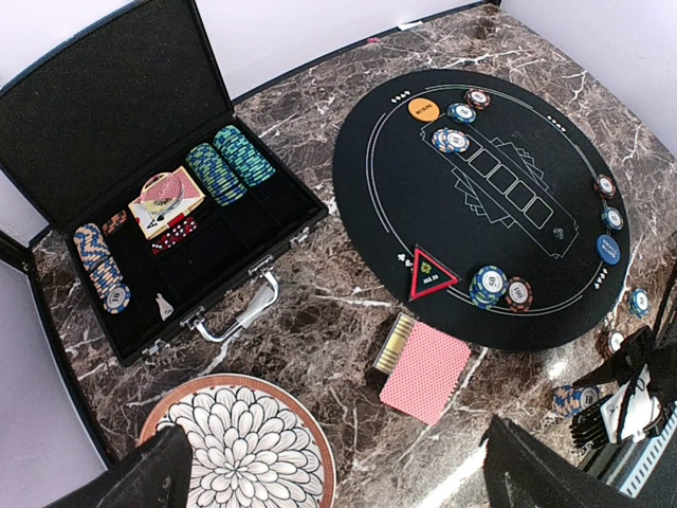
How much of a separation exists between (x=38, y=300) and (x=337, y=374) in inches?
18.64

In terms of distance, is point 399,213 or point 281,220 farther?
point 399,213

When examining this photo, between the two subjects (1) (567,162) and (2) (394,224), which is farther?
(1) (567,162)

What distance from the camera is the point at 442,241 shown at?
43.4 cm

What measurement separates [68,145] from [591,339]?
0.702 metres

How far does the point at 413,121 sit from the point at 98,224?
467mm

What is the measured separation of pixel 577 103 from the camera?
0.559 meters

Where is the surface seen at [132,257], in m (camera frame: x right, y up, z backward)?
(-0.240, -0.003, -0.400)

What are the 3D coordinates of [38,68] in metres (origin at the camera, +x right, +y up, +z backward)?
(-0.311, 0.200, -0.264)

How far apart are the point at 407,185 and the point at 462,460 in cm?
34.4

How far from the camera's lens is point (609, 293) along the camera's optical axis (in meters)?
0.405

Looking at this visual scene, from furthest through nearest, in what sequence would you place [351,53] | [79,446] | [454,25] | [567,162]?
[454,25] → [351,53] → [567,162] → [79,446]

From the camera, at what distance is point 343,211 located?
449mm

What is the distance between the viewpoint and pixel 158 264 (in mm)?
403

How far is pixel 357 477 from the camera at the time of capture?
330mm

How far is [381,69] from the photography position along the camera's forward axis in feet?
1.850

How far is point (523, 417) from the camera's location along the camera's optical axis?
0.350 metres

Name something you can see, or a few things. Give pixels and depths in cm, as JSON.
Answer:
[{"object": "open black case", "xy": [128, 118], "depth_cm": 37.9}, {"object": "card box", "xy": [164, 195], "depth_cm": 42.3}, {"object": "red-backed deck", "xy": [425, 370], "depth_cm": 34.1}]
